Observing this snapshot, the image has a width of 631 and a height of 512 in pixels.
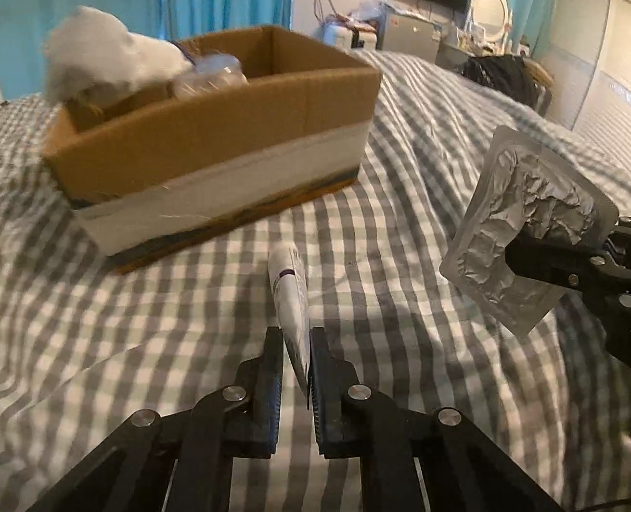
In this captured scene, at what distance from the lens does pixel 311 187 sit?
0.741 feet

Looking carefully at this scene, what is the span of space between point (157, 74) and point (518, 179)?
0.256 metres

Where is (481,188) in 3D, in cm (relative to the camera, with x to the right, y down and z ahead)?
(8.1, -3.3, 12.5)

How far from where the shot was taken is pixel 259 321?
167mm

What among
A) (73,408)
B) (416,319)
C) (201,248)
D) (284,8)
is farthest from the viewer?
(284,8)

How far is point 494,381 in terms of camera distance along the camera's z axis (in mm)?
146

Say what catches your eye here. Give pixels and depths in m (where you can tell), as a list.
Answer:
- white ointment tube [289,288]
- checked bed [64,317]: 0.138 m
- white cap [102,53]: 0.123 m
- open cardboard box [218,158]: 0.155 m

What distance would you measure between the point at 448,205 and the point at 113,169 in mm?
241

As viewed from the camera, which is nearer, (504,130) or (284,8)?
(504,130)

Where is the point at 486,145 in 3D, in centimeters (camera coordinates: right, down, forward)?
(20.9, -13.4, 29.8)

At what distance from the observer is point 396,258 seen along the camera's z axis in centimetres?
21.1

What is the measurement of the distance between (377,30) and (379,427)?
208.3 cm

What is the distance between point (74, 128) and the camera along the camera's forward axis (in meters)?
0.141

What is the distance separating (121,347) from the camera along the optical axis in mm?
140

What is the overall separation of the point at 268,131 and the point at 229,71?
108 mm

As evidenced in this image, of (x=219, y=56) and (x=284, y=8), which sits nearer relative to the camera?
(x=219, y=56)

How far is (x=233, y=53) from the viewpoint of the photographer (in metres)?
0.261

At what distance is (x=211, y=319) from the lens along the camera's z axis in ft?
0.538
